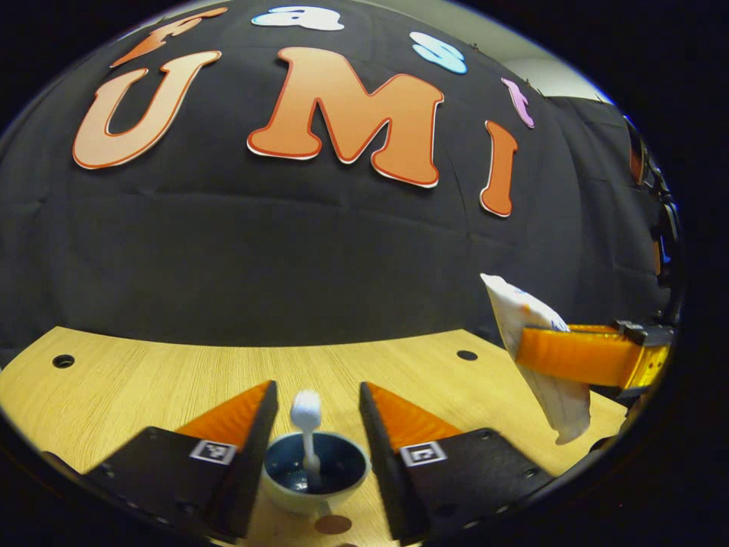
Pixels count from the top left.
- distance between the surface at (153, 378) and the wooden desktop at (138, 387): 37 millimeters
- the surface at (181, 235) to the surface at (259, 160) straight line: 190 millimeters
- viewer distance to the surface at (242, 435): 71 millimeters
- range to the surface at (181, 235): 310 millimeters
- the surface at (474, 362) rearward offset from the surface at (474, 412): 194 millimeters
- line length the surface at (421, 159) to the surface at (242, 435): 523 millimeters
